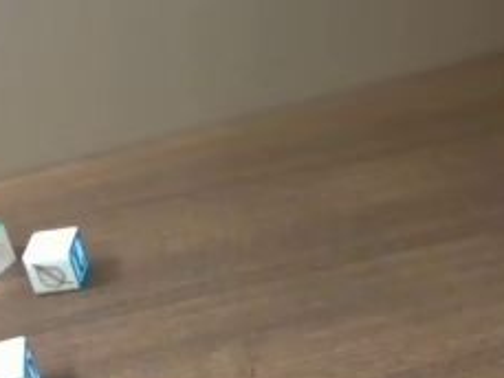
| the blue-lettered cube at (56,253) grasp width | 38 mm |
